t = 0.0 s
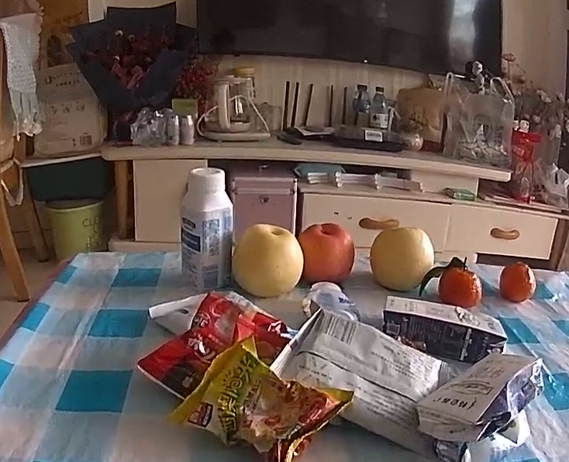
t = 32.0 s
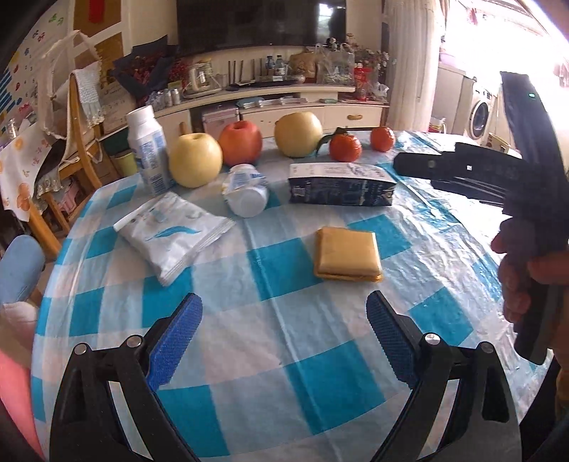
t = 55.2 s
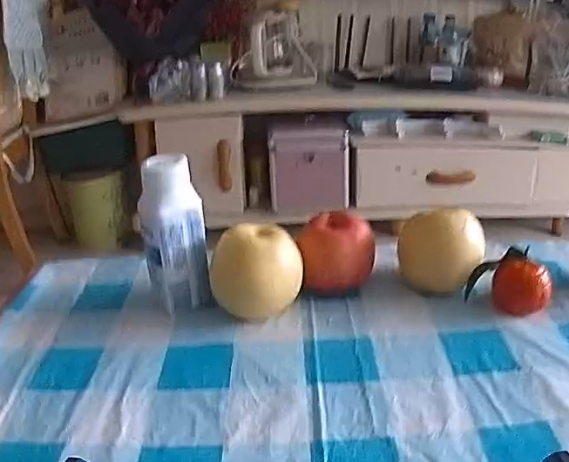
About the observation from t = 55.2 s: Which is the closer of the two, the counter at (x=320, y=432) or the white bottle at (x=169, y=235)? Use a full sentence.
Measured from the camera, the closer of the counter at (x=320, y=432) and the white bottle at (x=169, y=235) is the counter.
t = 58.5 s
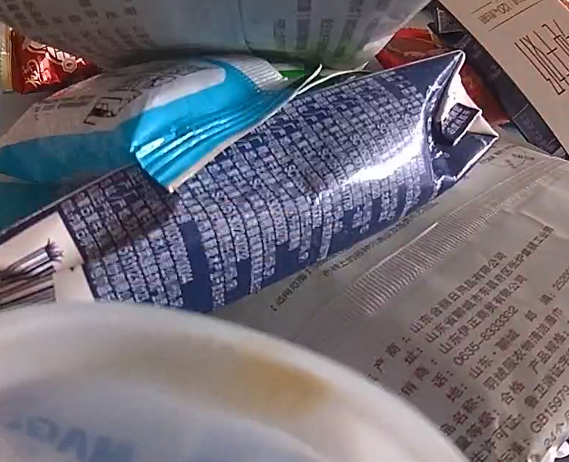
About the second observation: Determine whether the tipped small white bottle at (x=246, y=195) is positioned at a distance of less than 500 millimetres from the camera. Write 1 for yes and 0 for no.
1
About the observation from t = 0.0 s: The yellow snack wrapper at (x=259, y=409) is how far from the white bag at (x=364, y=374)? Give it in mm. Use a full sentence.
distance from the white bag at (x=364, y=374) to the yellow snack wrapper at (x=259, y=409) is roughly 89 millimetres
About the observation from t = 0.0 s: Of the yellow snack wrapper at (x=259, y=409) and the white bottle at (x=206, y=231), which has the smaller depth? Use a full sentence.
Comparing the yellow snack wrapper at (x=259, y=409) with the white bottle at (x=206, y=231), the nearer to the camera is the yellow snack wrapper.
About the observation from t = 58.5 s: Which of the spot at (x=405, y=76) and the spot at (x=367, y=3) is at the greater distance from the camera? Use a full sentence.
Comparing the spot at (x=405, y=76) with the spot at (x=367, y=3), the object at greater depth is the spot at (x=405, y=76).
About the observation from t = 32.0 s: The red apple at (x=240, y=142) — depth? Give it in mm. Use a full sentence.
From the lens, the red apple at (x=240, y=142) is about 302 millimetres away.
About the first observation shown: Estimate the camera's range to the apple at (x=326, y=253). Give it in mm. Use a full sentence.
The image puts the apple at (x=326, y=253) at a depth of 556 millimetres.
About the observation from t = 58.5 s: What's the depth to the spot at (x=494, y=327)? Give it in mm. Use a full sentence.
The distance between the lens and the spot at (x=494, y=327) is 80 millimetres.
